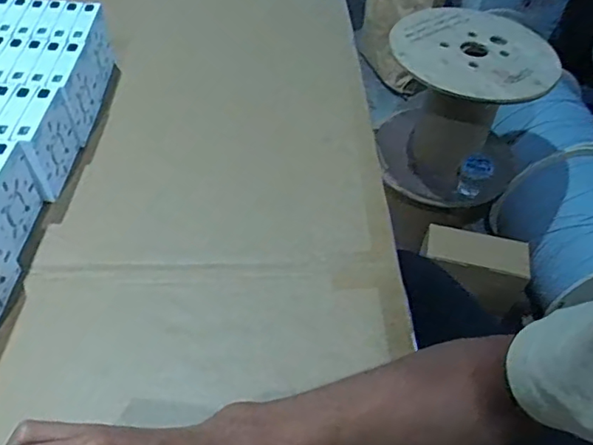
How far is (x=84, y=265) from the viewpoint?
540 millimetres

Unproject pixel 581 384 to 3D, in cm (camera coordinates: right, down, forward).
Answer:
(17.9, 10.2, 35.5)

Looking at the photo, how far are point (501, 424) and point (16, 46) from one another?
23.98 inches

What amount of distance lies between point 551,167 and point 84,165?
41.62 inches

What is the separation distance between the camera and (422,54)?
109.5 centimetres

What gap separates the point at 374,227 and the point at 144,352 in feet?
0.85

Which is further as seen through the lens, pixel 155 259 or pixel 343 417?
pixel 155 259

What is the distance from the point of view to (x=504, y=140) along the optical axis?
1399mm

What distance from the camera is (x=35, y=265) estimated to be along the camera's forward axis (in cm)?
54.0

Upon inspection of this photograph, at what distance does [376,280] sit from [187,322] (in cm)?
18.2

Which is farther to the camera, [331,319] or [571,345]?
[331,319]

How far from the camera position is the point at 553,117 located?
57.04 inches

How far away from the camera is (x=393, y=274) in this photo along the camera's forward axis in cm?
55.0

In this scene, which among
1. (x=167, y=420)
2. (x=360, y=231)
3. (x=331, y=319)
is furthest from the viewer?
(x=360, y=231)

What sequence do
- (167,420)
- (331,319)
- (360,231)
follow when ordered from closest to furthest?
(167,420) → (331,319) → (360,231)

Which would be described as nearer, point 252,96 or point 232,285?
point 232,285

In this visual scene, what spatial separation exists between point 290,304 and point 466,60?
31.07 inches

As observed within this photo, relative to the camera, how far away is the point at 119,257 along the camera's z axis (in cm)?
54.5

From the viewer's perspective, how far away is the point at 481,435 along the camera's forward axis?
41.2 cm

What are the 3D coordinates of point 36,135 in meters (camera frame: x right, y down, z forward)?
(-0.250, -0.083, 0.543)

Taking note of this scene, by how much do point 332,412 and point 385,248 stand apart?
241 mm

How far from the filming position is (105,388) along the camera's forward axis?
463mm

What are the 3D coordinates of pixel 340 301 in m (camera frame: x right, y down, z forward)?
(0.042, 0.074, 0.531)
